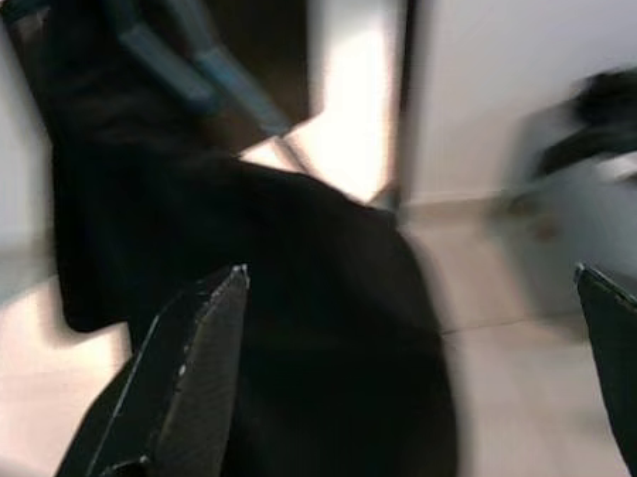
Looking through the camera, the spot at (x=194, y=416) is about 8 cm away.
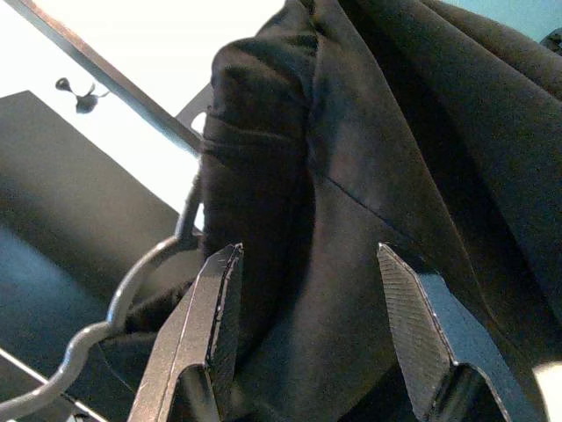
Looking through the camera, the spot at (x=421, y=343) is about 8 cm away.
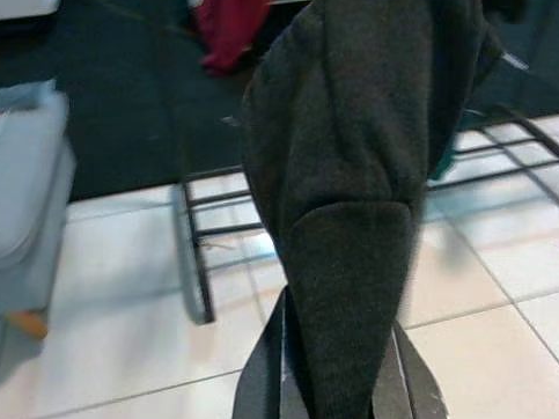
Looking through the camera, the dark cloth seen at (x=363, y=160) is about 9 cm away.
